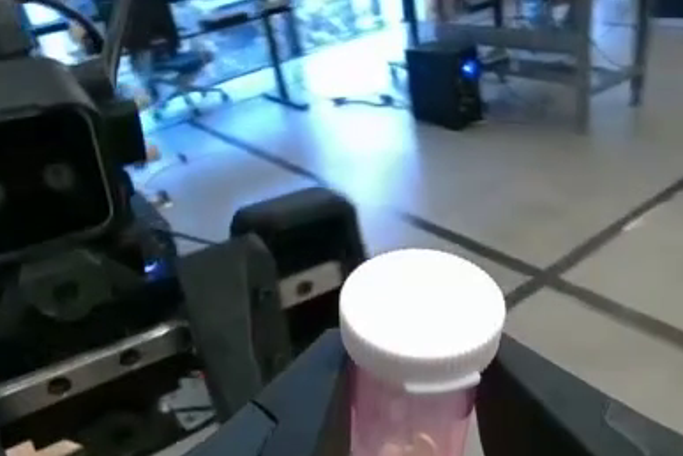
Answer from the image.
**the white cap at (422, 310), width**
I'd estimate 2.5 cm.

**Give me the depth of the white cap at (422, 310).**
I'd say 9.0 cm.

